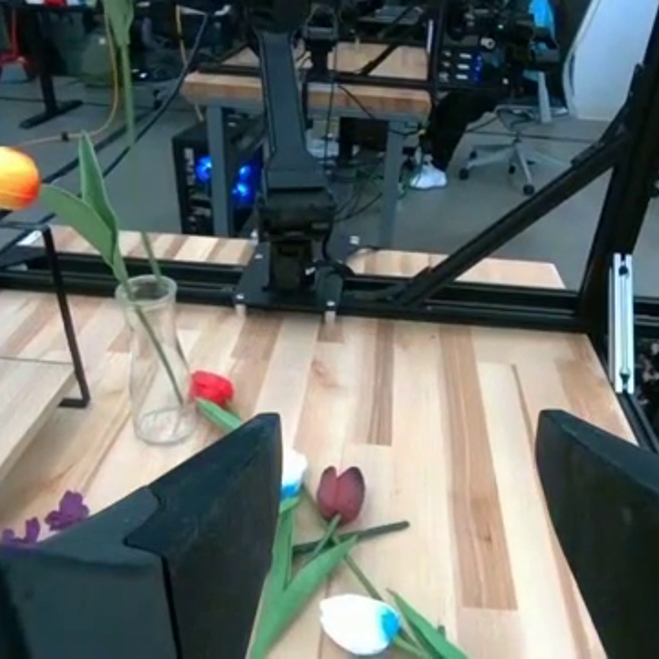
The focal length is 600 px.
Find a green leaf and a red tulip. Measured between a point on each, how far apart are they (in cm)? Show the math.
Green leaf: pixel (74, 211), depth ≈ 36.6 cm
Red tulip: pixel (343, 487), depth ≈ 45.1 cm
Gap across the image ≈ 25.3 cm
Depth gap = 45.1 - 36.6 = 8.5 cm
Distance = √(gap across the image² + depth gap²) = √(25.3² + 8.5²) = 26.7 cm
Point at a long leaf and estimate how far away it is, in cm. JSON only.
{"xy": [313, 573], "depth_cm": 40.3}
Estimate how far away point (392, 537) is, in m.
0.450
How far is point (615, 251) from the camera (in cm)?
64.2
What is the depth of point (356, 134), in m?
2.904
